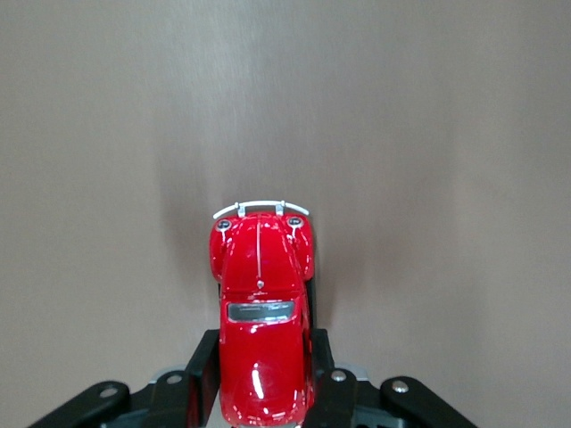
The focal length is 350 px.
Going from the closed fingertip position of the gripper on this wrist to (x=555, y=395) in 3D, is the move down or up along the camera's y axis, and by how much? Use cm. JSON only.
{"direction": "down", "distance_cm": 2.3}

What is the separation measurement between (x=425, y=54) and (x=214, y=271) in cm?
13.3

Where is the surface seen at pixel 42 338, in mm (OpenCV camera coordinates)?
(-120, 59, 167)

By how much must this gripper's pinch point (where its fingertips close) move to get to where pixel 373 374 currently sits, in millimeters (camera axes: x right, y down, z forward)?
(52, 14, 2)

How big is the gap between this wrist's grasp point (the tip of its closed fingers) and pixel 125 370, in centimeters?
7.1

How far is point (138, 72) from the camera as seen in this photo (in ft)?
0.512

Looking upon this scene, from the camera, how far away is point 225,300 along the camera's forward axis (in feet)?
0.441

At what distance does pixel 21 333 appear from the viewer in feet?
0.549

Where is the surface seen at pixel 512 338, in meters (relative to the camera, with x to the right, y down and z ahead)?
(0.107, 0.058, 0.164)

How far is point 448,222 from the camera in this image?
16.0 centimetres

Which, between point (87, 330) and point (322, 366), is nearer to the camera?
point (322, 366)

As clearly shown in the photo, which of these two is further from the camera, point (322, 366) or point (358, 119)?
point (358, 119)

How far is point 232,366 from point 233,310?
0.068 feet

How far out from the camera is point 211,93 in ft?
0.512

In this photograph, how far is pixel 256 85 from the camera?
0.156m

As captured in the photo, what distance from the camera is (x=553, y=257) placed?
160mm

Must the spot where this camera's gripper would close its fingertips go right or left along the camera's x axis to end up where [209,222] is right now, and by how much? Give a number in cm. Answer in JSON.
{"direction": "left", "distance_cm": 2.6}

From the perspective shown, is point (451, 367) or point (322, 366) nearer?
point (322, 366)

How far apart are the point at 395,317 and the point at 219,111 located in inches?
4.99

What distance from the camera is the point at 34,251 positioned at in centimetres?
16.4

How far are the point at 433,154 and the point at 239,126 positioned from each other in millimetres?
89

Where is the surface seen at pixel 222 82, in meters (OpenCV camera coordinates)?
(-0.030, -0.061, 0.156)

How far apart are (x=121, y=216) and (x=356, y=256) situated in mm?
112

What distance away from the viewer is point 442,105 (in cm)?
15.5

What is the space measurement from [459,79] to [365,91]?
4.3 cm
